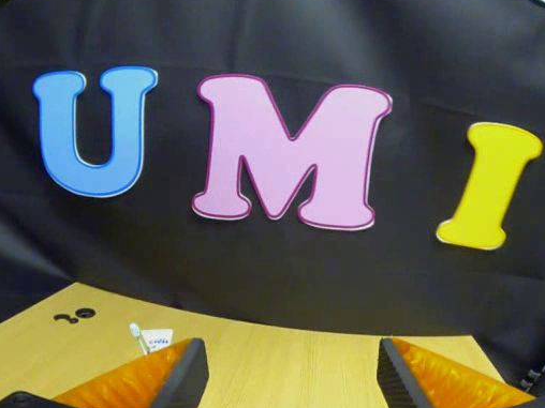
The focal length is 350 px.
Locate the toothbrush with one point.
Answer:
(136,334)

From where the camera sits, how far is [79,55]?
58.9 cm

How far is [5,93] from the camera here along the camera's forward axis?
0.56 metres

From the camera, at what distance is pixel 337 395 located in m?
0.56

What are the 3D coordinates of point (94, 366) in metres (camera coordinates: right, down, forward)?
(-0.365, 0.378, 0.560)

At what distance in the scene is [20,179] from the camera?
2.178 feet

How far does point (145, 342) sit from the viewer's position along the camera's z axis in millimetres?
688

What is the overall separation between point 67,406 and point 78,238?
0.81 metres

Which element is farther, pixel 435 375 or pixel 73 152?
pixel 73 152

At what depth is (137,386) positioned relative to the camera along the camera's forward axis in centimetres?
10.2

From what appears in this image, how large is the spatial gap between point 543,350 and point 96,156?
4.098 ft

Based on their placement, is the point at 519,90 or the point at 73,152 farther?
the point at 73,152

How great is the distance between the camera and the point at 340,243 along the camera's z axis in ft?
2.18

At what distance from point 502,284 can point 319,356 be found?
458mm

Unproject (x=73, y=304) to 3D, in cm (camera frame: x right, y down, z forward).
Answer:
(-54.6, 31.6, 79.3)

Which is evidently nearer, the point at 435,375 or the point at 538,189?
the point at 435,375

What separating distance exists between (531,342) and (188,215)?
36.79 inches

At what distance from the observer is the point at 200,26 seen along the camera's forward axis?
1.845 ft
